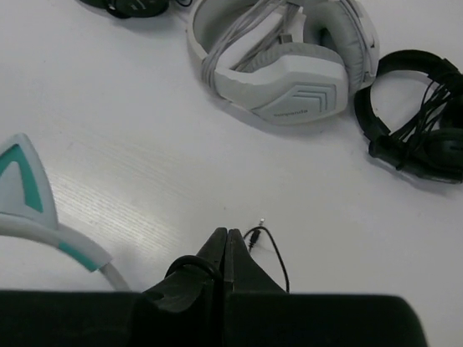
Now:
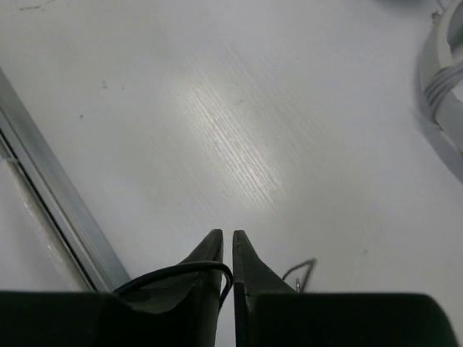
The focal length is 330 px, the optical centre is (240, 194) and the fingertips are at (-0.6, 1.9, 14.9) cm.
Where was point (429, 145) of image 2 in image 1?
[229, 115]
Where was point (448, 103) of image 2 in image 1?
[218, 80]
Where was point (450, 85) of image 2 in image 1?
[212, 68]
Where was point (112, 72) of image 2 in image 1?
out of view
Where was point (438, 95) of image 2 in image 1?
[210, 78]
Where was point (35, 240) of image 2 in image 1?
out of view
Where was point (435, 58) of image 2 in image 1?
[196, 56]
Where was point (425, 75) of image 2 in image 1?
[198, 69]
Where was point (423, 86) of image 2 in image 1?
[200, 77]
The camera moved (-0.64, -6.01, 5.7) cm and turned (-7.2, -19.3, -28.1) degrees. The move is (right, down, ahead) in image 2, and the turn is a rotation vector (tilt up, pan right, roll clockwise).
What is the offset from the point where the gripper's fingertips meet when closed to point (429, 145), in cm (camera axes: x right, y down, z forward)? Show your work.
In image 1: (229, 115)
Lens distortion: small
Corrected for the turn = (229, 115) rotated by (7.2, 19.3, 28.1) degrees = (396, 97)
Shift in y = 97 - 145 = -48 px
Pixels from centre = 97 - 194 = -97 px
Depth = (focal length * move down - pixels from centre * move ahead) / shift = (330 * (-6.01) - (-97) * 5.7) / (-48) = (-1983.3 - (-552.9)) / (-48) = -1430.4 / (-48) = 29.8 cm
Right of the camera: about 17.3 cm
Down from the camera: about -4.5 cm
Offset = (right, down, depth) - fingertips = (17.3, -4.5, 29.8) - (-0.6, 1.9, 14.9) = (17.9, -6.4, 14.9) cm
Is that point where the fingertips would close? no
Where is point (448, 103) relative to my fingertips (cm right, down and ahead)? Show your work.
In image 1: (218, 80)
Lens distortion: small
Corrected for the turn = (218, 80) rotated by (7.2, 19.3, 28.1) degrees = (405, 56)
Shift in y = 56 - 103 = -47 px
Pixels from centre = 56 - 194 = -138 px
Depth = (focal length * move down - pixels from centre * move ahead) / shift = (330 * (-6.01) - (-138) * 5.7) / (-47) = (-1983.3 - (-786.6)) / (-47) = -1196.7 / (-47) = 25.5 cm
Right of the camera: about 16.3 cm
Down from the camera: about -7.2 cm
Offset = (right, down, depth) - fingertips = (16.3, -7.2, 25.5) - (-0.6, 1.9, 14.9) = (16.9, -9.1, 10.6) cm
Is that point where the fingertips would close? no
